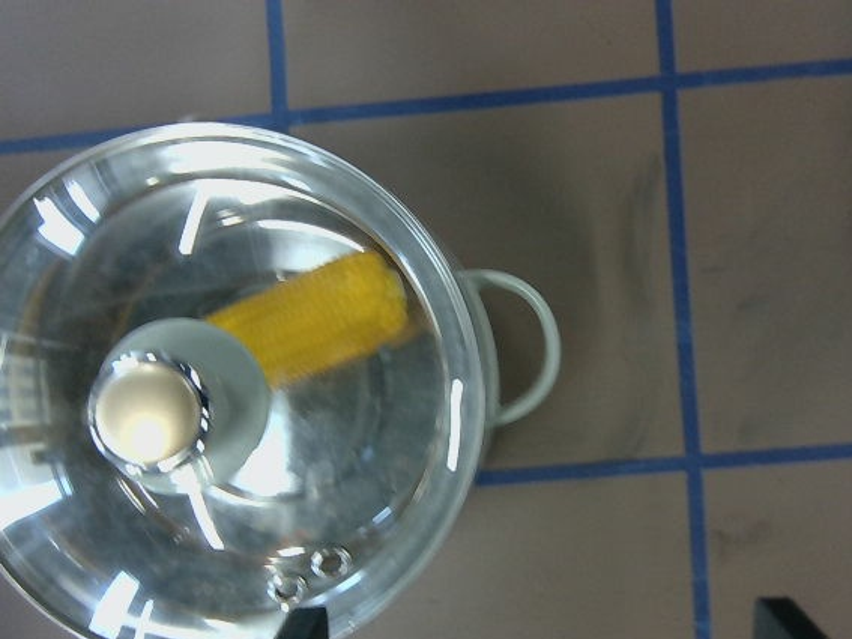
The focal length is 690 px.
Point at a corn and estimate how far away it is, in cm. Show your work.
Pixel: (317, 316)
Endpoints: (294, 278), (332, 368)
Apparent span = sqrt((332 - 294)^2 + (368 - 278)^2) = 98 px
True span ≈ 4.9 cm
Distance from the camera = focal length * true span / apparent span = 690 * 4.9 / 98 = 34.5 cm
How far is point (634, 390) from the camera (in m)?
0.428
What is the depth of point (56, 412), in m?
0.348
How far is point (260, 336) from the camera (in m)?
0.345
